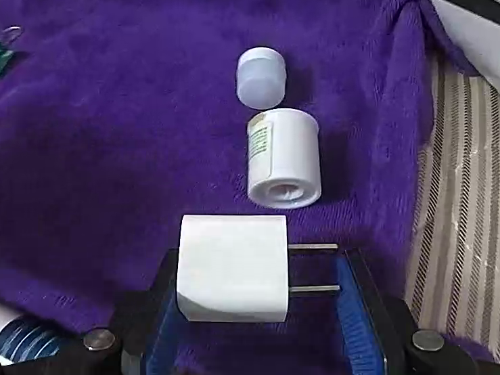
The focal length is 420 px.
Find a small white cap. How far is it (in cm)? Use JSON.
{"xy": [260, 76], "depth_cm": 18.7}
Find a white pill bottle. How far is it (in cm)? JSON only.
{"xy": [282, 154], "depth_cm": 15.6}
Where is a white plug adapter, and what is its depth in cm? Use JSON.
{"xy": [231, 267], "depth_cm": 10.2}
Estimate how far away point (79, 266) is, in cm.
16.3
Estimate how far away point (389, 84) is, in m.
0.18
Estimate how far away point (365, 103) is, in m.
0.20
